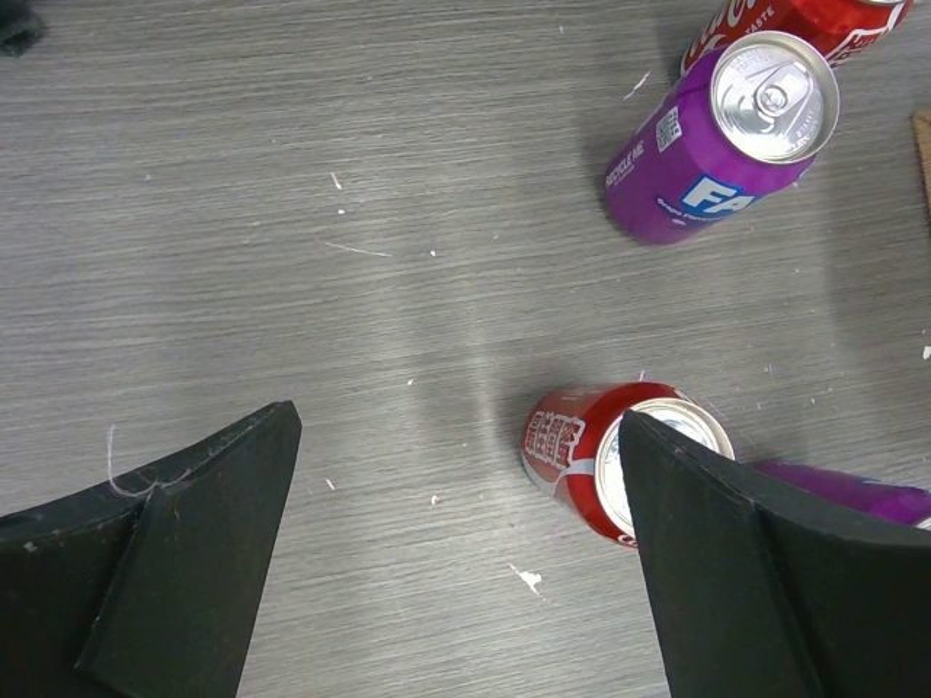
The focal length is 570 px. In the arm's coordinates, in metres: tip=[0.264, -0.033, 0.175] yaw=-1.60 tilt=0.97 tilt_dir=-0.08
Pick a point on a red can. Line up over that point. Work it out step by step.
Red can: at (570, 451)
Spot straight below the gripper: (433, 409)
Offset right in the picture ≈ 0.049 m
Offset up in the picture ≈ -0.014 m
Picture right, in the arm's axes = (cos(yaw), sin(yaw)) = (cos(-1.60), sin(-1.60)) = (-0.029, -1.000)
Picture up, in the arm's axes = (-sin(yaw), cos(yaw)) = (1.000, -0.029)
Move = offset right · picture right + offset up · picture up = 0.049 · (-0.029, -1.000) + (-0.014) · (1.000, -0.029) = (-0.015, -0.049) m
Goal = tip + move = (0.264, -0.033) + (-0.015, -0.049) = (0.249, -0.082) m
Length of the move = √((-0.015)² + (-0.049)²) = 0.051 m
Lined up before the move (within 0.02 m)? 0.051 ≥ 0.02, so no
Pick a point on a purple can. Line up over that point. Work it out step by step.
Purple can: at (738, 130)
Spot straight below the gripper: (433, 409)
Offset right in the picture ≈ 0.113 m
Offset up in the picture ≈ 0.111 m
Picture right, in the arm's axes = (cos(yaw), sin(yaw)) = (cos(-1.60), sin(-1.60)) = (-0.029, -1.000)
Picture up, in the arm's axes = (-sin(yaw), cos(yaw)) = (1.000, -0.029)
Move = offset right · picture right + offset up · picture up = 0.113 · (-0.029, -1.000) + 0.111 · (1.000, -0.029) = (0.108, -0.116) m
Goal = tip + move = (0.264, -0.033) + (0.108, -0.116) = (0.372, -0.149) m
Length of the move = √(0.108² + (-0.116)²) = 0.158 m
Lined up before the move (within 0.02 m)? 0.158 ≥ 0.02, so no
